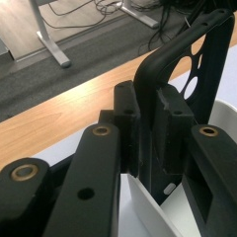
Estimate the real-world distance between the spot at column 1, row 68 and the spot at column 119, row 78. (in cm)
About 142.1 centimetres
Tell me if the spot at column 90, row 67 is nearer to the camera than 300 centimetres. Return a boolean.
True
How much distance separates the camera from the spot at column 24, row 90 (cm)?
About 134.4 centimetres
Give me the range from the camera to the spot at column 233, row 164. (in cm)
About 6.0 centimetres
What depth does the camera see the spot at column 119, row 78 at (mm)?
About 366 millimetres
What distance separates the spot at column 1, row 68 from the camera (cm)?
About 150.2 centimetres
